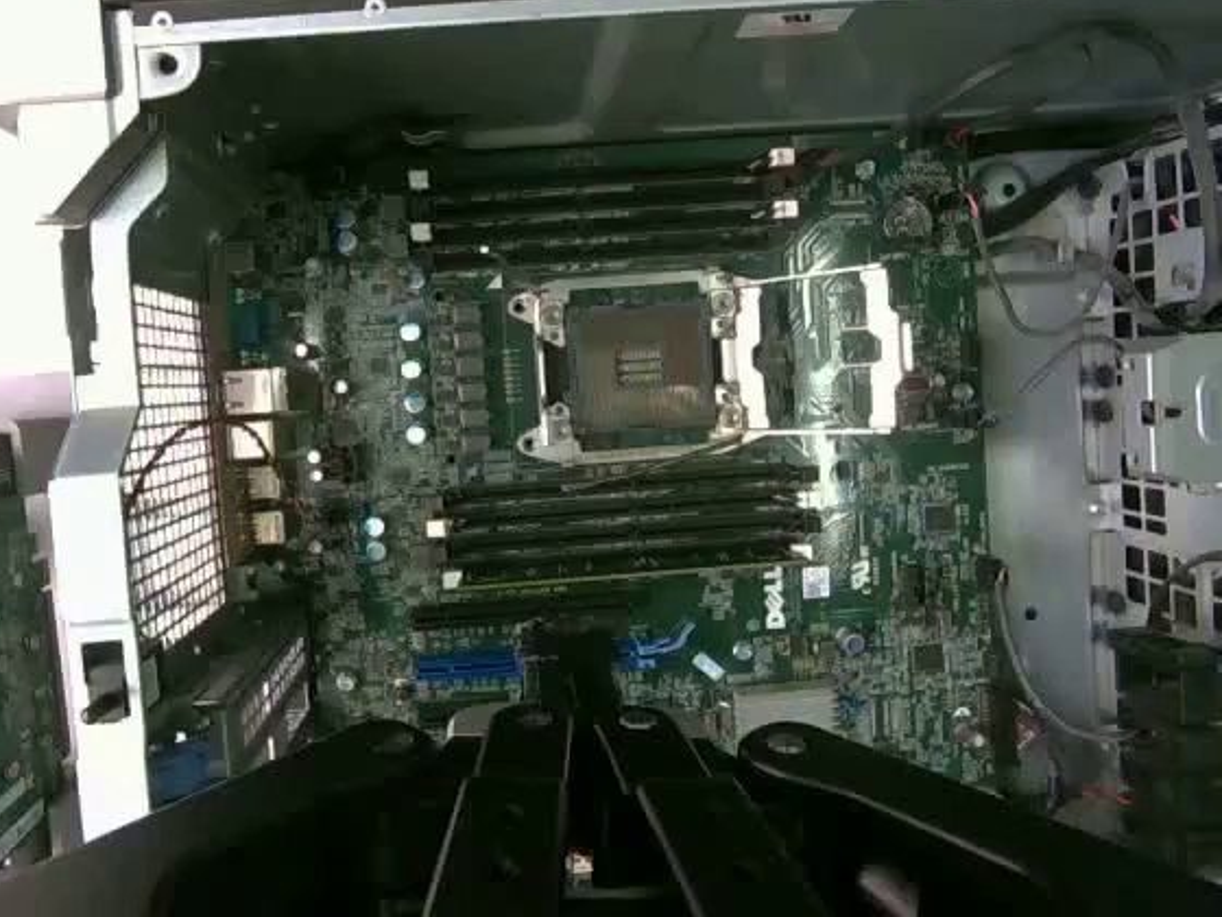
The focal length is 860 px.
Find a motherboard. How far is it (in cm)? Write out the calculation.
Location: (647, 391)
Opposite edges: (237, 482), (982, 454)
Size in the image = sqrt((982 - 237)^2 + (482 - 454)^2) = 746 px
Real size: about 30.3 cm
Depth = focal length * real size / size in the image = 860 * 30.3 / 746 = 34.9 cm
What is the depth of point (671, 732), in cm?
10.9
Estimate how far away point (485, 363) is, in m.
0.350
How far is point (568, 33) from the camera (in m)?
0.244
